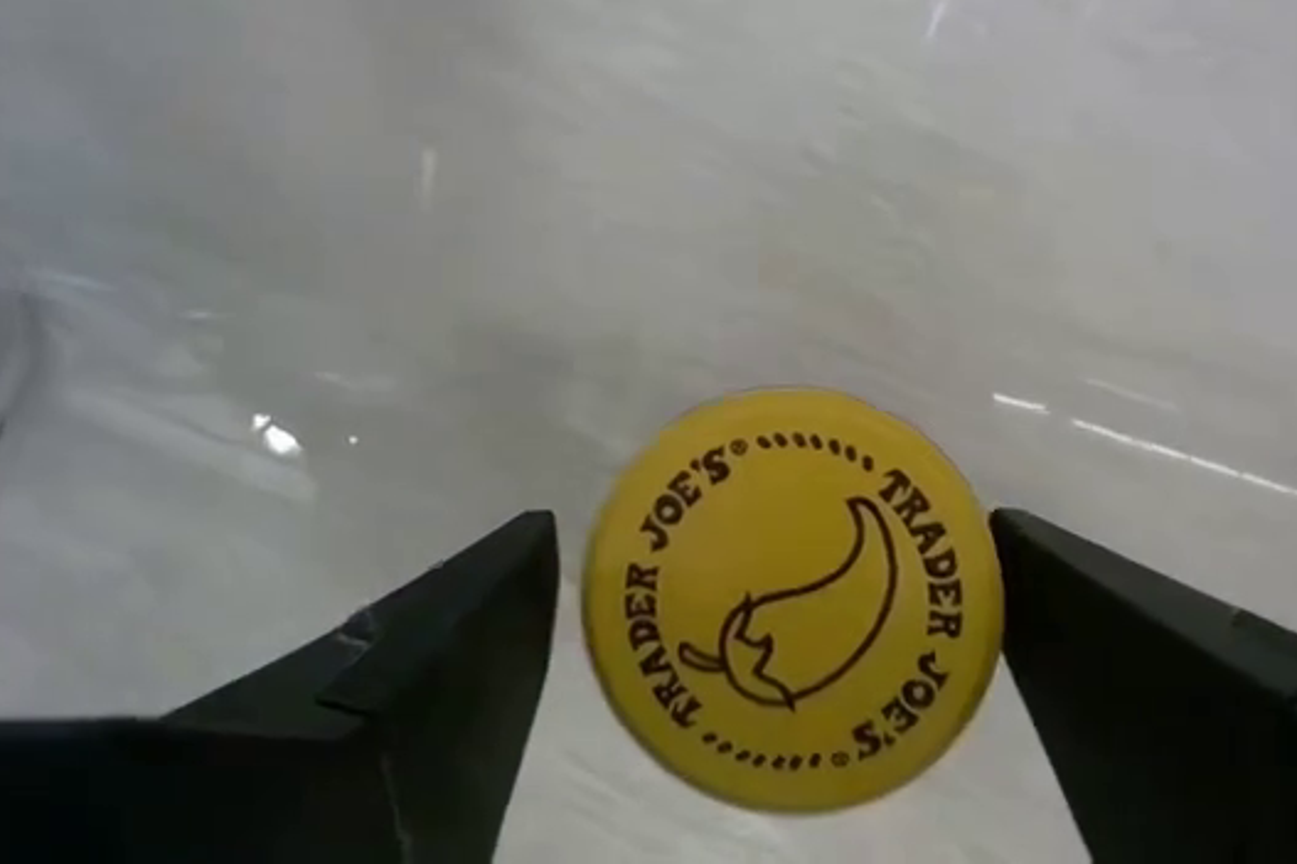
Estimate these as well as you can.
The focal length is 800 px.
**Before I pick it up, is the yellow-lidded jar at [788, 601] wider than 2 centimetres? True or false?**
True

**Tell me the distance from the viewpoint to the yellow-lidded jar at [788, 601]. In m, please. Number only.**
0.092

